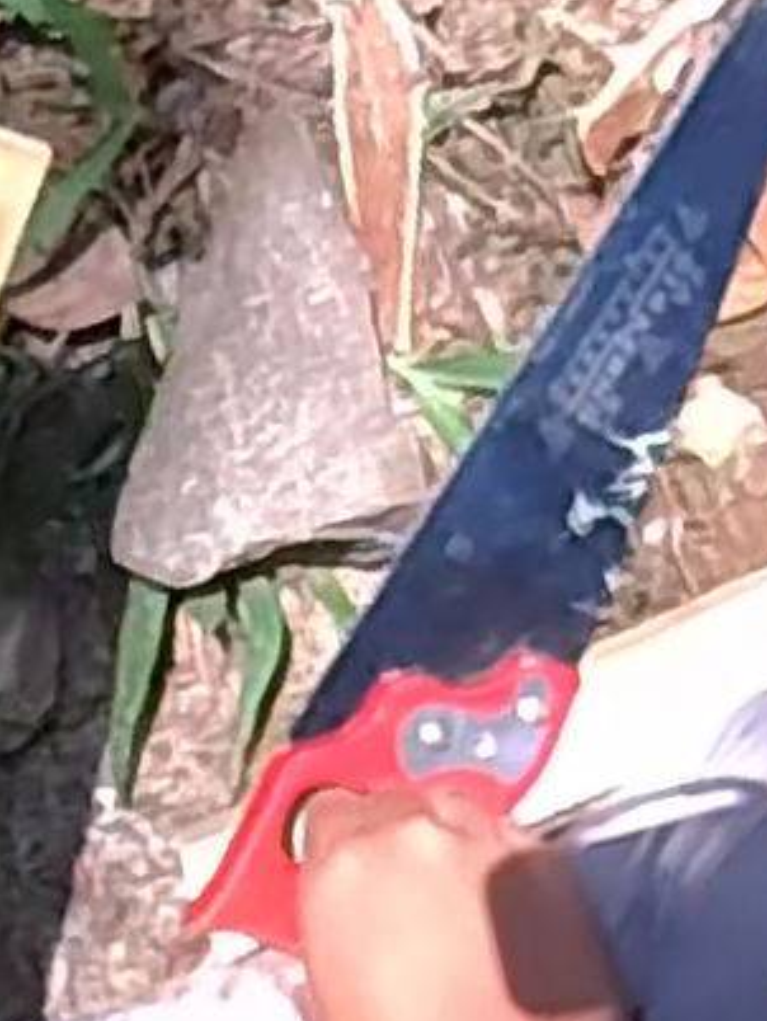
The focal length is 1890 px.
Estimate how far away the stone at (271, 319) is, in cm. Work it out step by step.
Edge pixels: (301, 115), (163, 588)
True size: about 18.7 cm
Apparent size = sqrt((301 - 163)^2 + (588 - 115)^2) = 493 px
Distance = focal length * true size / apparent size = 1890 * 18.7 / 493 = 71.7 cm
